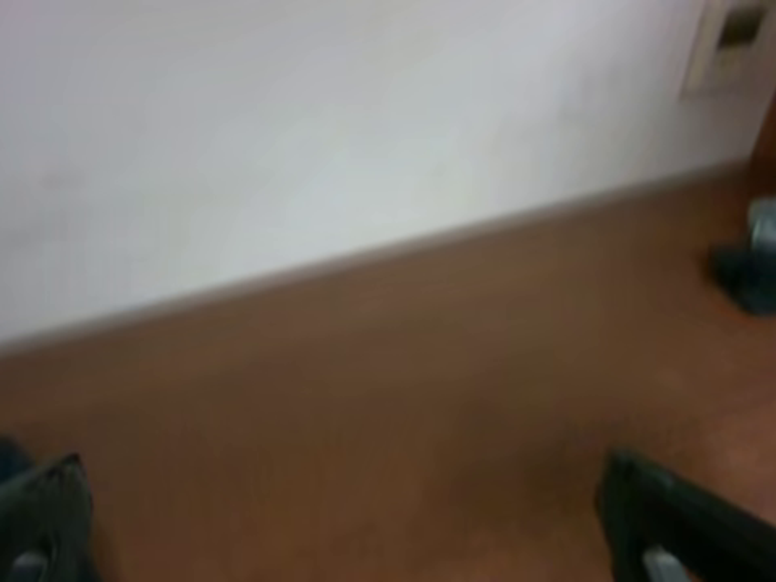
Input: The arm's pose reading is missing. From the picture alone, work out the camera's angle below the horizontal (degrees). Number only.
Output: 33
